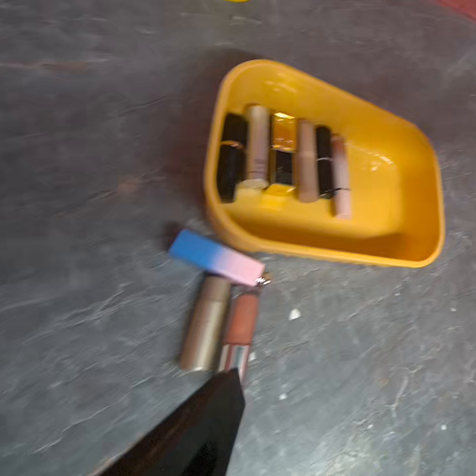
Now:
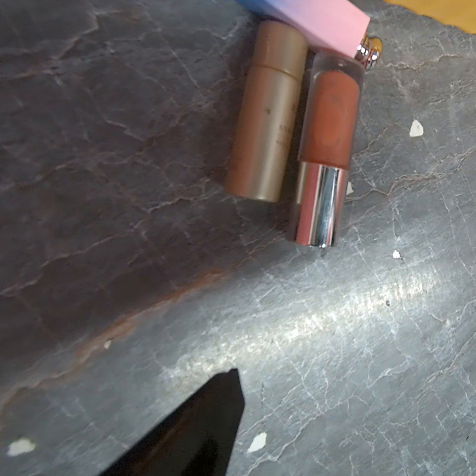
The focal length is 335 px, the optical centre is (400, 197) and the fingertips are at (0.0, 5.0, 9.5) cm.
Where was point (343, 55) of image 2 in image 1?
[249, 285]
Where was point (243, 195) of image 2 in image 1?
[190, 368]
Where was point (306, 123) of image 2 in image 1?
[228, 323]
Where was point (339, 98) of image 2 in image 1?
[246, 307]
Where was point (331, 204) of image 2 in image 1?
[240, 368]
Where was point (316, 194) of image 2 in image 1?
[232, 363]
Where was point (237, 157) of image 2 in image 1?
[188, 347]
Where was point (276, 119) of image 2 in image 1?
[211, 324]
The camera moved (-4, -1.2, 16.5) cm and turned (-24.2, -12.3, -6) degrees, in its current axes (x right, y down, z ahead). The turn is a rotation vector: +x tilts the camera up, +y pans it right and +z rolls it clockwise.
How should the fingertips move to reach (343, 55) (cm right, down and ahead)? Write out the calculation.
Same point in image 1: (249, 285)
Lens distortion: small, but non-square pixels can throw off triangulation
Depth ≈ 14.2 cm
Right of the camera ≈ -2.4 cm
Down from the camera ≈ -5.6 cm
Offset = (right, down, depth) − fingertips = (-2.4, -5.6, 14.2) − (0.0, 5.0, 9.5) = (-2.4, -10.6, 4.7) cm
Would the fingertips close on that exact spot? no
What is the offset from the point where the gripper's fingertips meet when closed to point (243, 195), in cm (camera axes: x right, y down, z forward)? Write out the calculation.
Same point in image 1: (190, 368)
Lens distortion: small
With the camera's turn undone = (190, 368) rotated by (24.2, 12.3, 6) degrees = (287, 191)
Shift in x = 287 − 243 = 44 px
Pixels from centre = 287 − 400 = -113 px
Depth = (focal length × move right − pixels from centre × move ahead) / shift = (335 × (-4) − (-113) × 16.5) / 44 = (-1340 − (-1864.5)) / 44 = 524.5 / 44 = 11.9 cm
Right of the camera = (x − centre x) × depth / focal length = (243 − 400) × 11.9 / 335 = -5.6 cm
Down from the camera = (y − centre y) × depth / focal length = (195 − 197) × 11.9 / 335 = -0.1 cm
Offset = (right, down, depth) − fingertips = (-5.6, -0.1, 11.9) − (0.0, 5.0, 9.5) = (-5.6, -5.1, 2.4) cm
Would the fingertips close on that exact spot? no
